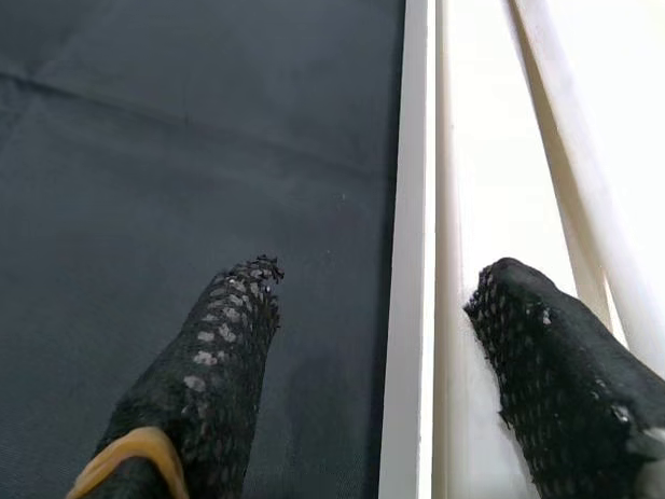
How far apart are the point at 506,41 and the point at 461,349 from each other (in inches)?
4.86

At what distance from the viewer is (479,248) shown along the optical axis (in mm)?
112

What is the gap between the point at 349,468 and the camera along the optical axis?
0.13 metres

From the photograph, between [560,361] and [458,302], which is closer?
[560,361]

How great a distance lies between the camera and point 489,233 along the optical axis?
4.54 inches

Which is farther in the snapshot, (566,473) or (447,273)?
(447,273)

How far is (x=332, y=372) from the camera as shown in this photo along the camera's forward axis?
0.469 feet

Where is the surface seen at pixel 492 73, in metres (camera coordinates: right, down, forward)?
(0.056, -0.061, 0.150)

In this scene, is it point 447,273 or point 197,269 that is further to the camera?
point 197,269

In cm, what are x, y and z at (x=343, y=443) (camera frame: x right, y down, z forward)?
(0.3, 5.9, 13.3)

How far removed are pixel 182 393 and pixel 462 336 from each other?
6.1 cm

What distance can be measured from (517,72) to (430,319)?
4.06 inches

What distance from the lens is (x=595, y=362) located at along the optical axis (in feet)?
0.20

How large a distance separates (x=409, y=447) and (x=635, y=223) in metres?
0.09

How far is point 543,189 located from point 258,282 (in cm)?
8.8

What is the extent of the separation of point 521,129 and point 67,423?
16.0 cm

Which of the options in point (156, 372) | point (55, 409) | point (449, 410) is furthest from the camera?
point (55, 409)

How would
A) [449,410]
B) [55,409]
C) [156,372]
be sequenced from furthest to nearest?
[55,409] > [449,410] > [156,372]

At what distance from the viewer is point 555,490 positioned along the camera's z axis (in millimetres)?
66

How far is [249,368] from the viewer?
72mm

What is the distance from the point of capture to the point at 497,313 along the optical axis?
8.8 centimetres

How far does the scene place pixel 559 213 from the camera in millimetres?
125

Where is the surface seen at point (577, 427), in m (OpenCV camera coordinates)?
(0.035, 0.025, 0.061)
